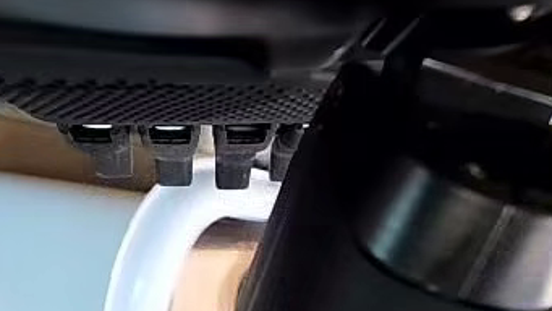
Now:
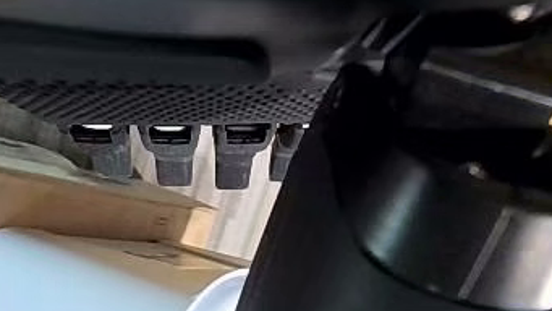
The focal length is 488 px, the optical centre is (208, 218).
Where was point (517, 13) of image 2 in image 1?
on the gripper
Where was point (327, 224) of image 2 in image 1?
on the gripper
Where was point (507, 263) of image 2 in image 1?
on the gripper
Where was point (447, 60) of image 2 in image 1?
on the gripper
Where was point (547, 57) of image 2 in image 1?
on the gripper
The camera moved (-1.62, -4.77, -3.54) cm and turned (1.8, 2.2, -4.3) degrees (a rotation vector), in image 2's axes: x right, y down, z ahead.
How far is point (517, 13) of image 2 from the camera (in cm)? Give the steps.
Match in image 1: it moves with the camera, so can't triangulate
Estimated depth ≈ 4.7 cm
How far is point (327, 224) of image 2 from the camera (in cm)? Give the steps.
Match in image 1: it moves with the camera, so can't triangulate
Estimated depth ≈ 6.1 cm
